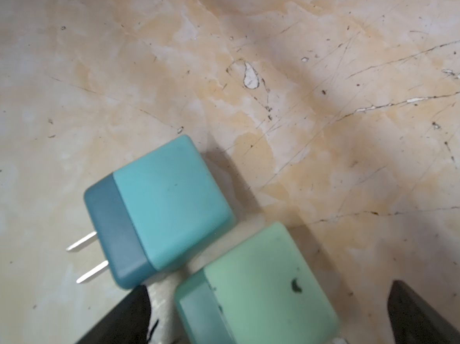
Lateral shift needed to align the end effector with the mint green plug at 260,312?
left by 0.2 centimetres

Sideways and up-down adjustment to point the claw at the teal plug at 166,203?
left by 3.7 centimetres; up by 2.9 centimetres

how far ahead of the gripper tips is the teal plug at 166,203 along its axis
about 1.7 centimetres

